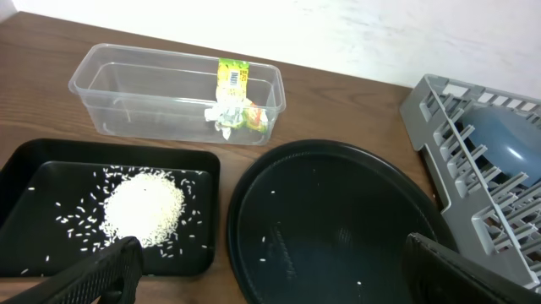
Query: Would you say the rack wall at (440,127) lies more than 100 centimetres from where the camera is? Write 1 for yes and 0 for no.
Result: 0
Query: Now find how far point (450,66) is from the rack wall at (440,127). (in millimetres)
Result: Best guess: 288 millimetres.
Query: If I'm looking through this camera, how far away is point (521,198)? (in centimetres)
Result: Roughly 51.9 centimetres from the viewpoint.
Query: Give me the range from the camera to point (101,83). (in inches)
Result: Estimated at 18.0 inches.
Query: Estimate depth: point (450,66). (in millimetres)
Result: Roughly 708 millimetres from the viewpoint.
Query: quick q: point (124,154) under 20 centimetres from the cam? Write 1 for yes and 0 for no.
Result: 0
